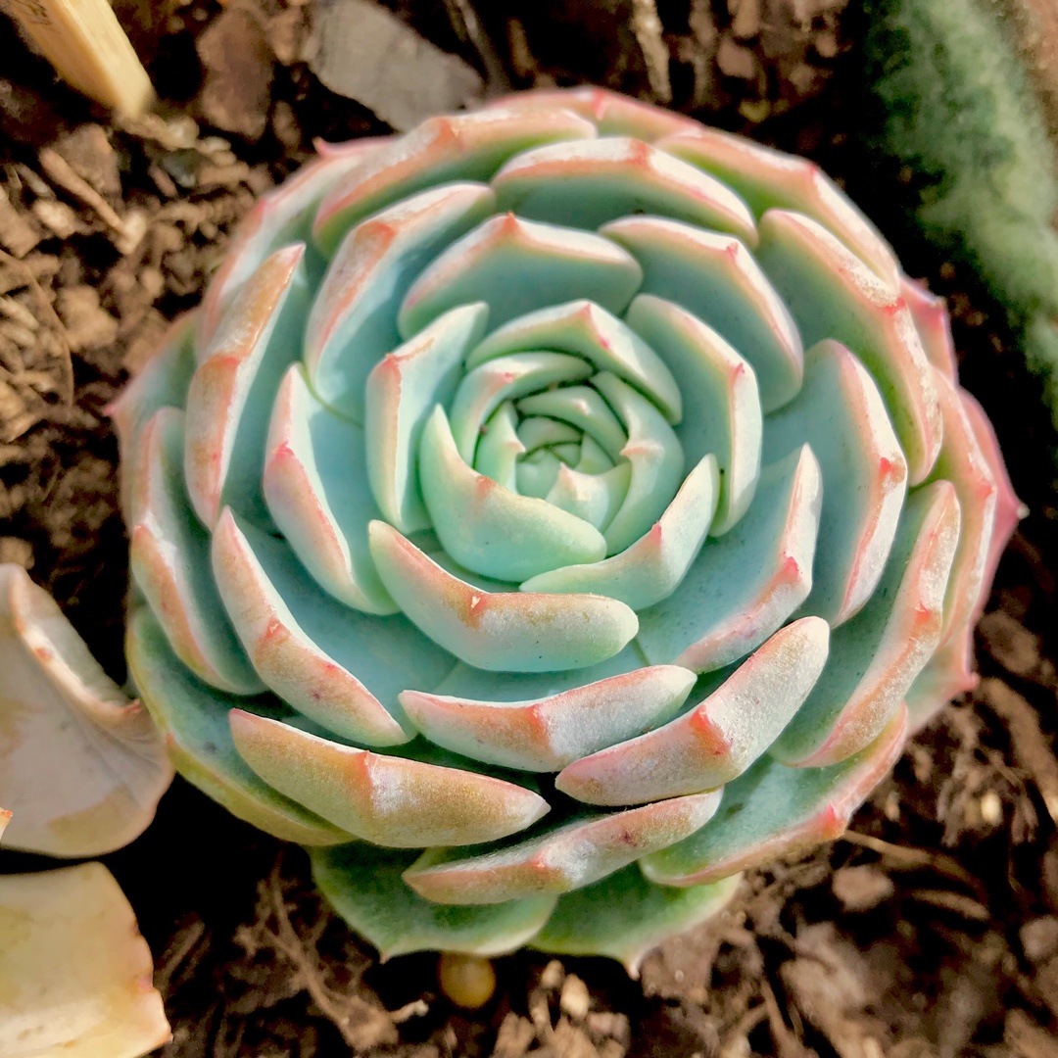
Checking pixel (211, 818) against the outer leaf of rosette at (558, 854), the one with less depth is the outer leaf of rosette at (558, 854).
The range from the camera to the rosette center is 0.167 meters.
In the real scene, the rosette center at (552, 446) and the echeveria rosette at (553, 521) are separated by 0.020 meters, point to point.
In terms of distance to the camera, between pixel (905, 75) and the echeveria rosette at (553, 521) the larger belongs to pixel (905, 75).
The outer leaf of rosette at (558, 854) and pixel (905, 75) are 0.120 meters apart.
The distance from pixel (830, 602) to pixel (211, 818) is 0.082 meters.
